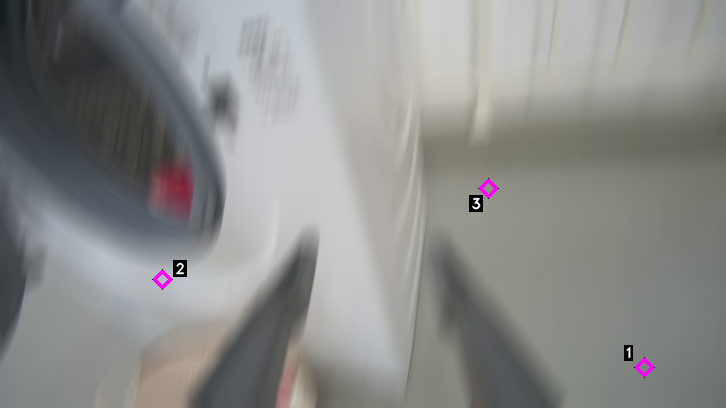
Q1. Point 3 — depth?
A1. 798mm

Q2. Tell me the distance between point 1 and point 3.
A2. 509mm

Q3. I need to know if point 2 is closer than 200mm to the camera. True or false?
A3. false

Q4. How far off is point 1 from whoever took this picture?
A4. 377mm

